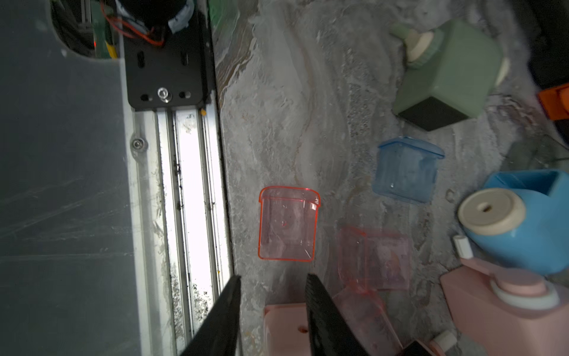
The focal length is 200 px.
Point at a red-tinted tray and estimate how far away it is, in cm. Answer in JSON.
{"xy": [288, 223], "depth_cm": 20.5}
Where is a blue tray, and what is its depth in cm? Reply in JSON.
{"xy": [407, 169], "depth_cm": 19.9}
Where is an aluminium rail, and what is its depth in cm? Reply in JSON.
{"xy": [185, 184], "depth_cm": 19.5}
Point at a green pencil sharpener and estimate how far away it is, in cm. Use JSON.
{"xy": [449, 68], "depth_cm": 17.4}
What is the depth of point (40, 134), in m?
0.178
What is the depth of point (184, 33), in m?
0.190
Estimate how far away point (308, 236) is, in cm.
20.7
